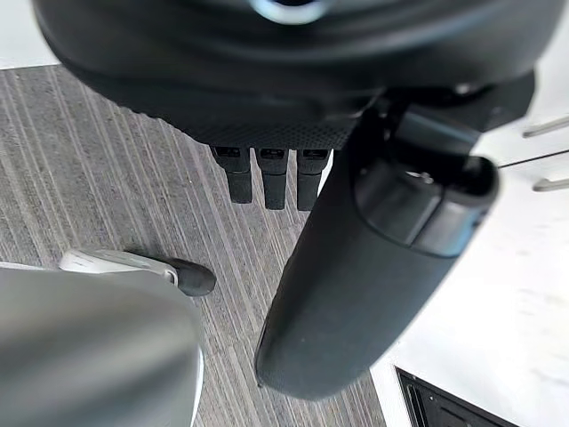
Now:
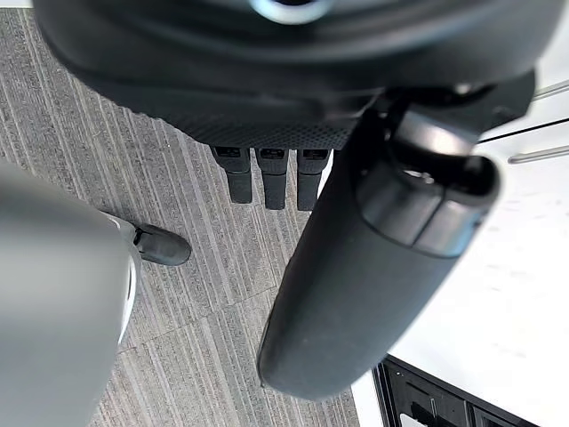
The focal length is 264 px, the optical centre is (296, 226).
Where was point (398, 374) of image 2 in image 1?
[432, 398]
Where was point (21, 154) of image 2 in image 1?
[56, 201]
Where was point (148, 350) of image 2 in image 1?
hidden
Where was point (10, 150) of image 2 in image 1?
[45, 199]
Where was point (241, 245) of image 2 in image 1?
[263, 272]
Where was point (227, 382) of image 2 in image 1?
[256, 411]
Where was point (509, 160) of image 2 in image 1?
[535, 188]
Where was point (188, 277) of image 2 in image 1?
[214, 306]
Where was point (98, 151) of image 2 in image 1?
[126, 193]
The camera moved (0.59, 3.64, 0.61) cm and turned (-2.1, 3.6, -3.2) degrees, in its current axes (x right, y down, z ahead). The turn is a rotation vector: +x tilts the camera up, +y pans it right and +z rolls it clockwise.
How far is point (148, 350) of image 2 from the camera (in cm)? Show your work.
Match in image 1: hidden, so can't triangulate
Depth: about 54.9 cm
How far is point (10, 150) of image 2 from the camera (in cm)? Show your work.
Match in image 1: (45, 199)
Lens distortion: too large to triangulate
Depth: about 44.6 cm
